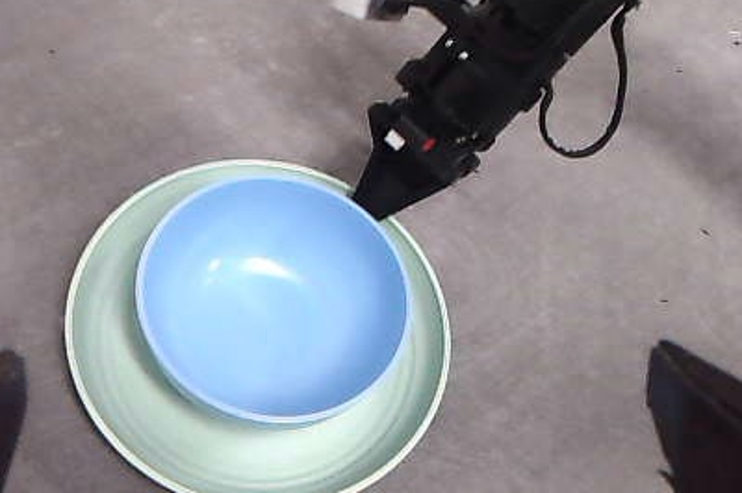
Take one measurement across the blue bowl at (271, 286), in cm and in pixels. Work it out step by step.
Real span ≈ 14.3 cm
Edge pixels: (138, 300), (409, 300)
Span in the image = 409 - 138 = 271 px
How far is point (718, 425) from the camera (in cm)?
10.0
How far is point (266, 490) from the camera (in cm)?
40.7
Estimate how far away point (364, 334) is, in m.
0.46
